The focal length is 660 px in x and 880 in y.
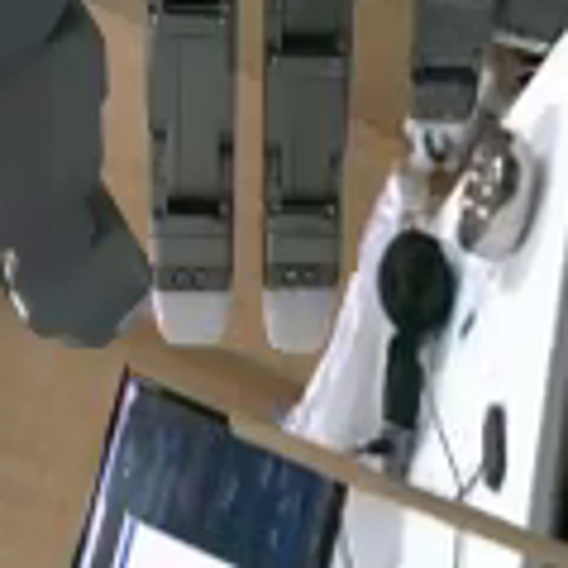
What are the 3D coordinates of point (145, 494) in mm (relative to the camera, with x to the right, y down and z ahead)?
(-185, 212, 881)

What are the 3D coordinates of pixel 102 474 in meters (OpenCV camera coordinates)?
(-0.246, 0.195, 0.891)

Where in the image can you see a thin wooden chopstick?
(489, 522)

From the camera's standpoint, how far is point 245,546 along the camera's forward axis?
0.859 meters

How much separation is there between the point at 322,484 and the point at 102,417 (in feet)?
6.167

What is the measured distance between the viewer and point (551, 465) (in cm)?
53.8

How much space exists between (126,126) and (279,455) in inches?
80.47

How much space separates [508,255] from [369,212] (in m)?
1.941

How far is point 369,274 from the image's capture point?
102.6cm

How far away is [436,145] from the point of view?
2.510m

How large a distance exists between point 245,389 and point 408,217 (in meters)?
1.679

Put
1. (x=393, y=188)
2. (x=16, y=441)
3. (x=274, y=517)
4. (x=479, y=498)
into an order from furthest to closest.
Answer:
(x=16, y=441) > (x=393, y=188) > (x=274, y=517) > (x=479, y=498)

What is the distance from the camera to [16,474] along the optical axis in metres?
2.498

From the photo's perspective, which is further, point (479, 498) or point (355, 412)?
point (355, 412)

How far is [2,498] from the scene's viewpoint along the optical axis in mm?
2477

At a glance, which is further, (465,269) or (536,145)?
(465,269)

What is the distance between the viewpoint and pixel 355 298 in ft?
3.316

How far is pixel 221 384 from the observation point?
263.5 centimetres
